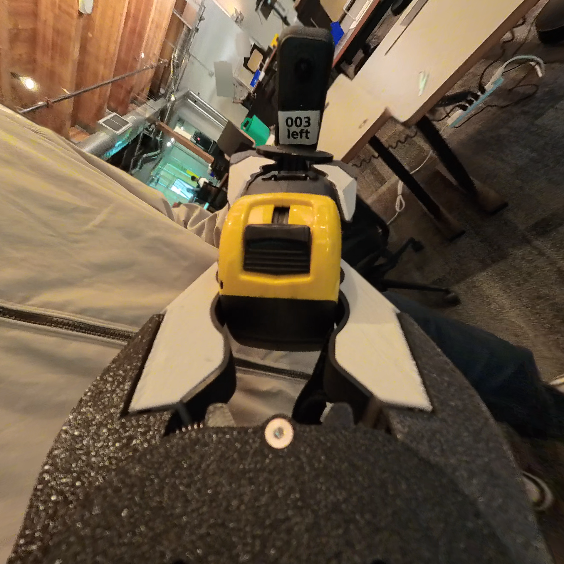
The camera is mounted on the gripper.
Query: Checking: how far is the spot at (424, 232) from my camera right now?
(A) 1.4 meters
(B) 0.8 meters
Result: (A) 1.4 meters
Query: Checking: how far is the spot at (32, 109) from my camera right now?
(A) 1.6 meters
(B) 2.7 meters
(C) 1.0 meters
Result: (B) 2.7 meters
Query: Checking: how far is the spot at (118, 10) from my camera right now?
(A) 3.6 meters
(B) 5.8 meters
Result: (A) 3.6 meters
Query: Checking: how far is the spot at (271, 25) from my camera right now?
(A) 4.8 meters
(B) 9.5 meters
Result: (A) 4.8 meters
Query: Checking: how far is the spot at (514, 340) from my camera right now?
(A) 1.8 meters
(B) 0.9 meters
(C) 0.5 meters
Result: (B) 0.9 meters
